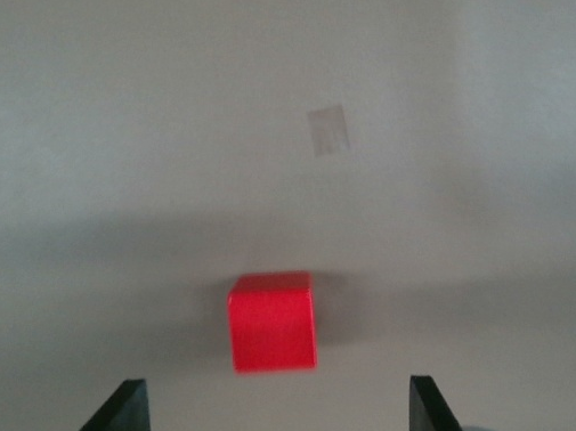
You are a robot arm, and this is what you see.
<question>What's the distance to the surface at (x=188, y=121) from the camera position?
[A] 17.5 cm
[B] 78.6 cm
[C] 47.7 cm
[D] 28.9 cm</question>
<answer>D</answer>
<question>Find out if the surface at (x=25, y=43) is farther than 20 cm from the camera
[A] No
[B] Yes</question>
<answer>B</answer>
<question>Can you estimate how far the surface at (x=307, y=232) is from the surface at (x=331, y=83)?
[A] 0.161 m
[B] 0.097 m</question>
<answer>B</answer>
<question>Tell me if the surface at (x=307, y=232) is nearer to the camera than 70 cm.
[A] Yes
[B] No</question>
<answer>A</answer>
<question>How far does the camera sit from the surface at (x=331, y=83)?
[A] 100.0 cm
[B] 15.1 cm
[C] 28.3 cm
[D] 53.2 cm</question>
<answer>C</answer>
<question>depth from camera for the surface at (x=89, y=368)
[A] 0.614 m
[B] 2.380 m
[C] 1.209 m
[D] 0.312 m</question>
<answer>D</answer>
